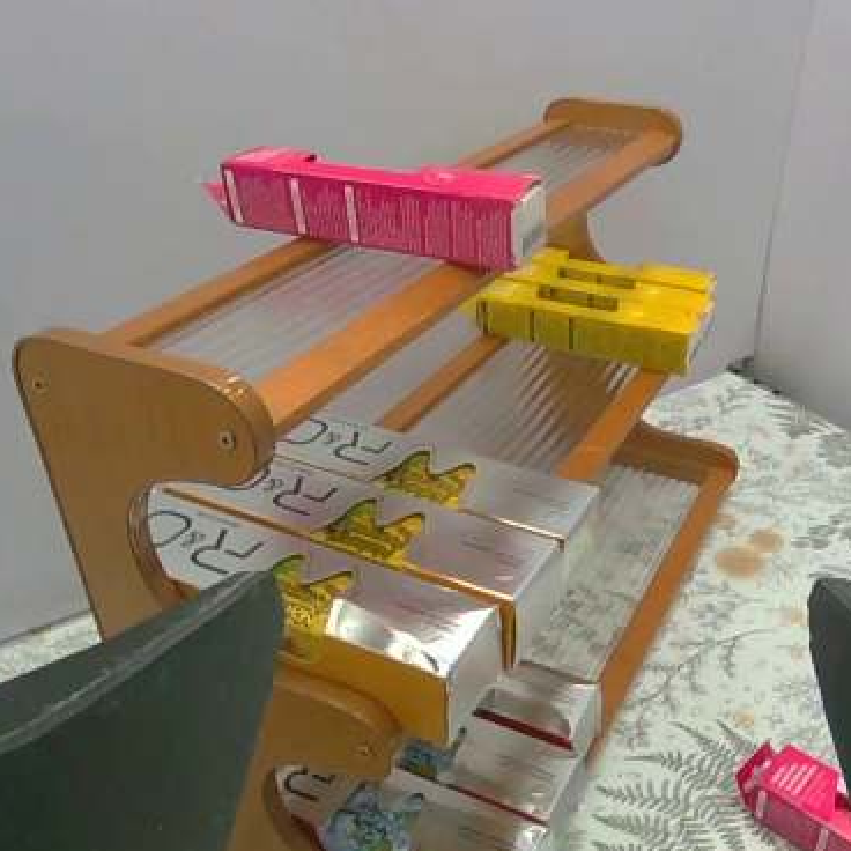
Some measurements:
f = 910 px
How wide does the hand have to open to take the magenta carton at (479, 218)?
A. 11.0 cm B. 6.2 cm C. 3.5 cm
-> C. 3.5 cm
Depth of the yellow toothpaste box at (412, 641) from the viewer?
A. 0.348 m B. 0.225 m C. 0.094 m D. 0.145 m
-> A. 0.348 m
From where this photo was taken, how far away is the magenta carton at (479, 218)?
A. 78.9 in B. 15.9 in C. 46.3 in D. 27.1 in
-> B. 15.9 in
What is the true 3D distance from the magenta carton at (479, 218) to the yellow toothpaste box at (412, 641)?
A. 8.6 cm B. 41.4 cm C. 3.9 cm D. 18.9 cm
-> D. 18.9 cm
